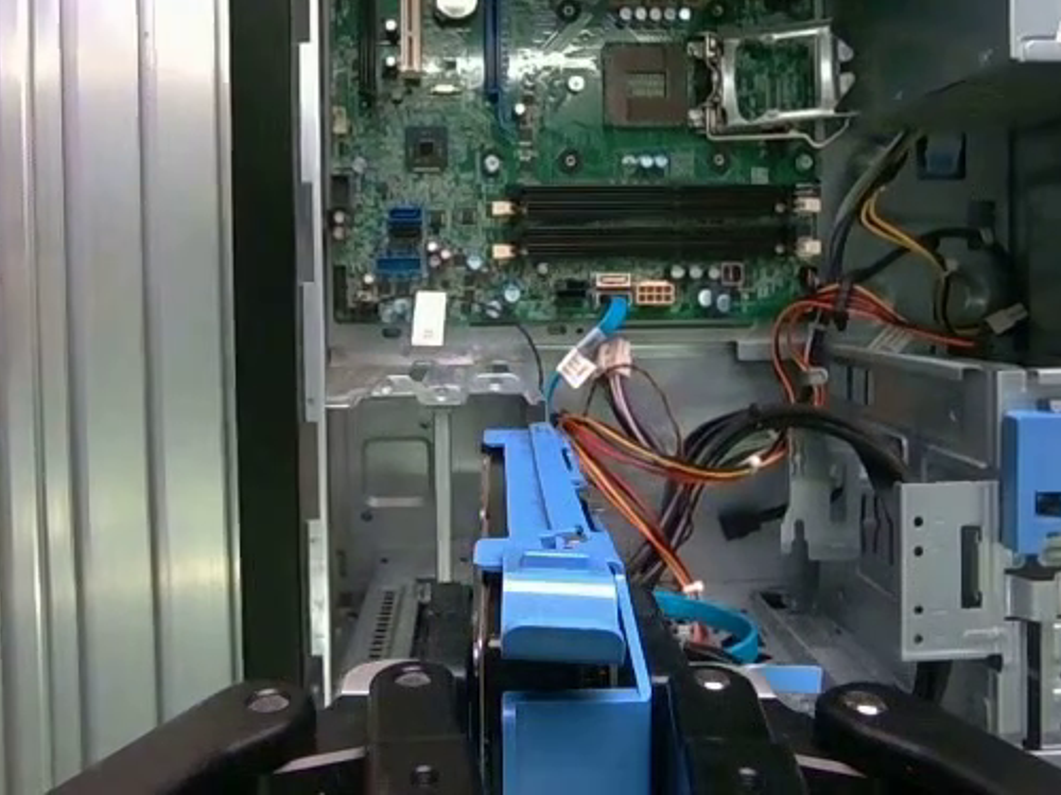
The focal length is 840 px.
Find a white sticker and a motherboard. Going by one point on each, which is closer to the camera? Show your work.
White sticker: pixel (431, 302), depth: about 36.4 cm
Motherboard: pixel (571, 47), depth: about 41.7 cm
Comparison: 36.4 < 41.7
Answer: white sticker
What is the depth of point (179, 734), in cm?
9.5
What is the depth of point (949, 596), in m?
0.280
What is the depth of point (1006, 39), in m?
0.284
